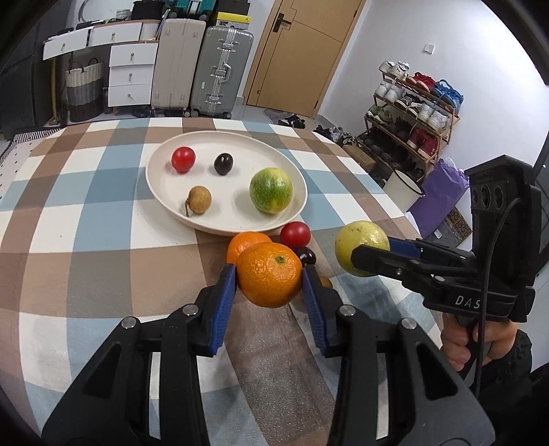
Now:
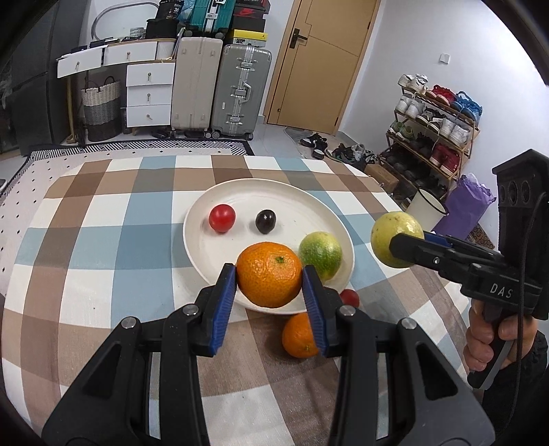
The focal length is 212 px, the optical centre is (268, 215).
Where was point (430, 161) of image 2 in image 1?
[408, 144]
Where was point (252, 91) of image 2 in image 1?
[232, 72]
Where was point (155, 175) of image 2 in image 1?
[129, 132]
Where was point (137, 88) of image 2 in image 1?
[120, 68]
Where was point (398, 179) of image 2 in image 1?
[375, 161]
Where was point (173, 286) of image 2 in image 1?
[133, 213]
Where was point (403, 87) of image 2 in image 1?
[384, 73]
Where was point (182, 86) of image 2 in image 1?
[163, 66]
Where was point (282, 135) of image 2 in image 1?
[260, 116]
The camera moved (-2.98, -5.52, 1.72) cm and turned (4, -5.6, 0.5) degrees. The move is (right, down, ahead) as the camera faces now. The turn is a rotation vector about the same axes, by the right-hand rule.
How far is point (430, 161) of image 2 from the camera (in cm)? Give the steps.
In image 1: (408, 144)
Lens distortion: too large to triangulate
Depth by eye ≈ 111.5 cm
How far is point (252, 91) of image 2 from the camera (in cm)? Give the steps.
In image 1: (232, 72)
Lens distortion: too large to triangulate
Depth by eye ≈ 135.4 cm
